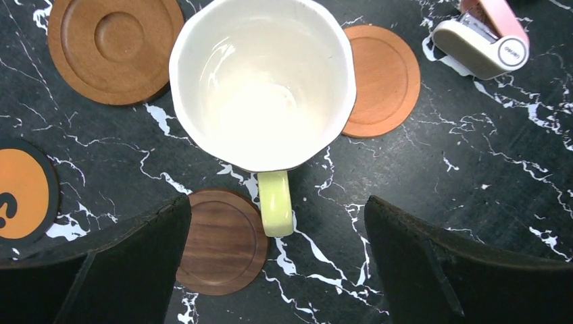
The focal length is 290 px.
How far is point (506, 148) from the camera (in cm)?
24.1
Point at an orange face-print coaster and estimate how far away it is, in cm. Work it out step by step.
Location: (28, 182)
Opposite edges: (29, 144), (29, 243)
Apparent size = 243 - 144 = 99 px
Real size ≈ 8.4 cm
Depth = focal length * real size / apparent size = 290 * 8.4 / 99 = 24.6 cm
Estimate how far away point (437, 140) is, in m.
0.24
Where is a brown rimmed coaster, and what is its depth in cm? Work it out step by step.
Location: (386, 67)
Opposite edges: (380, 135), (383, 28)
Apparent size = sqrt((383 - 380)^2 + (135 - 28)^2) = 107 px
Real size ≈ 8.5 cm
Depth = focal length * real size / apparent size = 290 * 8.5 / 107 = 23.0 cm
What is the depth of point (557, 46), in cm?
23.8
